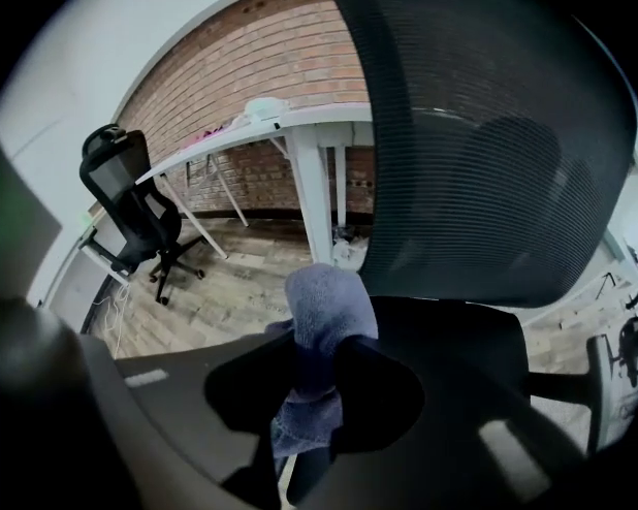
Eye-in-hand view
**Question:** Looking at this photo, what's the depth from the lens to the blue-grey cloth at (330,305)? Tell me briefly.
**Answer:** 9.4 cm, roughly.

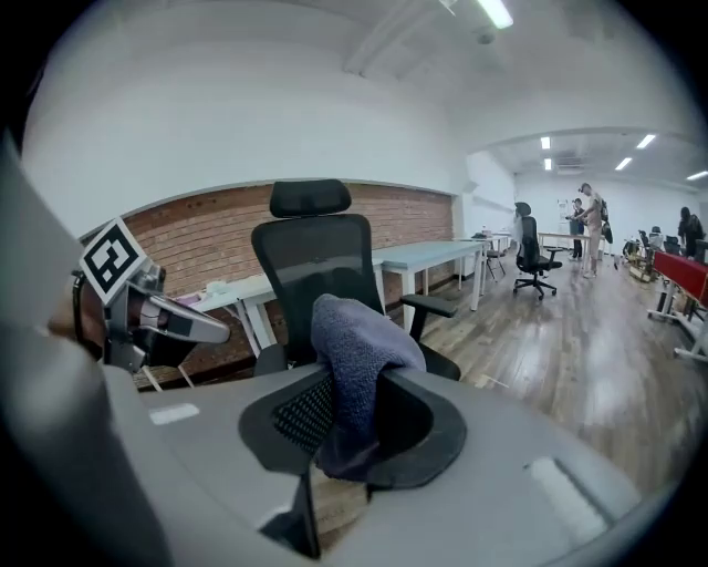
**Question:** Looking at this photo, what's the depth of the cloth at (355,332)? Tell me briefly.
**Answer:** 9.6 cm, roughly.

